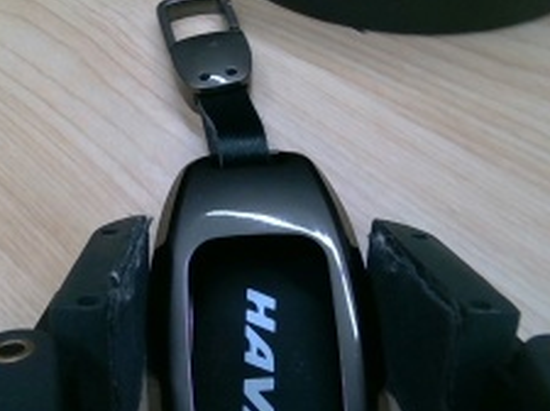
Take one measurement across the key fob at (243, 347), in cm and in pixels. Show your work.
Actual size ≈ 3.6 cm
Edge pixels: (150, 355), (372, 338)
Apparent size = √((372 − 150)² + (355 − 338)²) = 223 px
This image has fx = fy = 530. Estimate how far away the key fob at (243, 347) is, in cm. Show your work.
Distance from the camera = focal length × actual size ÷ apparent size = 530 × 3.6 ÷ 223 = 8.6 cm
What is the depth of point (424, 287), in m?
0.076
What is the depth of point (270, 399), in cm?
8.0
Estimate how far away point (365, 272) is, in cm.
9.3
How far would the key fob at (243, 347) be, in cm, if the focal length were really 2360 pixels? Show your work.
Distance from the camera = focal length × actual size ÷ apparent size = 2360 × 3.6 ÷ 223 = 38.1 cm
